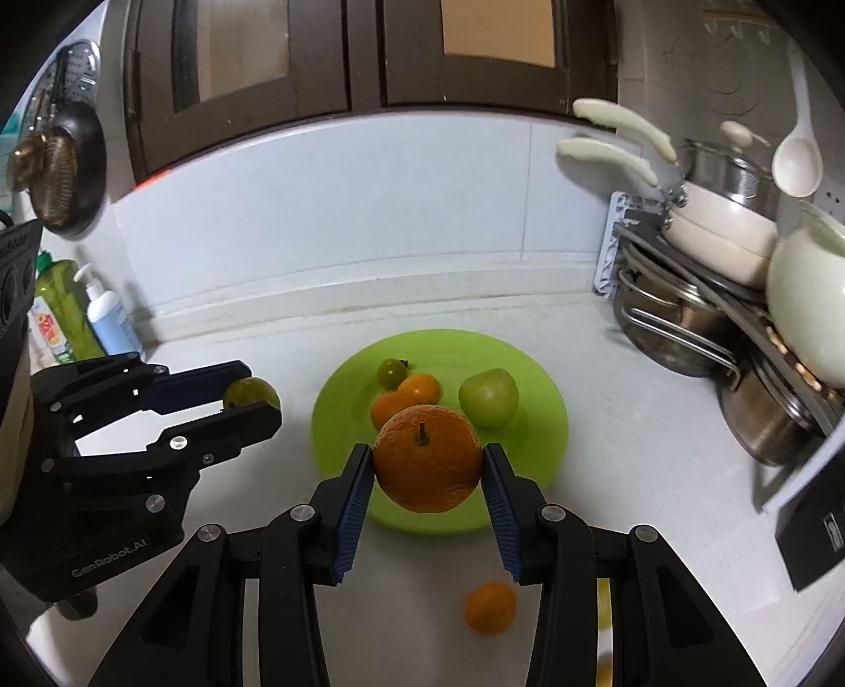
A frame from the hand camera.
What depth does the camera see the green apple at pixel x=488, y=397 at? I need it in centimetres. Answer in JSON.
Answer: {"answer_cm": 25.2}
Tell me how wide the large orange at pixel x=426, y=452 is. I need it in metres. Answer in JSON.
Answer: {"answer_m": 0.038}
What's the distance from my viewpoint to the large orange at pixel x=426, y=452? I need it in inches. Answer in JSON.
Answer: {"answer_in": 4.0}
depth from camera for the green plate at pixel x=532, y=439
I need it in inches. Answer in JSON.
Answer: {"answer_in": 10.0}
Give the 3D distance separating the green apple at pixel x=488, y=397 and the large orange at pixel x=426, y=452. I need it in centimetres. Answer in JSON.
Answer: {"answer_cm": 15.9}
